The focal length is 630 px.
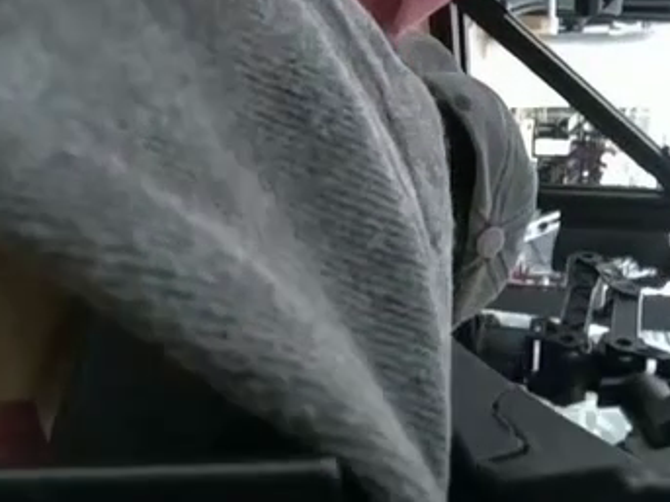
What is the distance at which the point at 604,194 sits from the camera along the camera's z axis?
0.610 m

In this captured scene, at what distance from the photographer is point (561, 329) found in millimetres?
796

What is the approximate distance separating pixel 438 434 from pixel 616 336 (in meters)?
0.760

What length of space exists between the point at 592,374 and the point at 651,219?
0.227m

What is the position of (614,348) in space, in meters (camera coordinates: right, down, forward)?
(0.322, 0.112, 0.737)

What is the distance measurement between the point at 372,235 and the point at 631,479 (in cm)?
4.8

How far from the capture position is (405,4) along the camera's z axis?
0.946 ft

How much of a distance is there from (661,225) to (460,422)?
611 millimetres

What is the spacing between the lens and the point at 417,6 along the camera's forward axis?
29.4cm

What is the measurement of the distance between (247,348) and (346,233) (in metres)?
0.021

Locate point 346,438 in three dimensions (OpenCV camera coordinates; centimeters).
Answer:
(0.1, 1.9, 6.3)

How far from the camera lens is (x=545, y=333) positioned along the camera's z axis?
799mm

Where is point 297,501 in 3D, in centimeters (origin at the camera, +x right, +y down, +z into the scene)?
(-0.2, 1.4, 3.5)

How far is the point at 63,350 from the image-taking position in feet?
0.583

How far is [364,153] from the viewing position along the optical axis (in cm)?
8.2

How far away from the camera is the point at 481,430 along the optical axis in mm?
65

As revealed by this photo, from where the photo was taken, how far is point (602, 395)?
2.350 ft

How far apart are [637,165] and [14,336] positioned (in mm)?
588
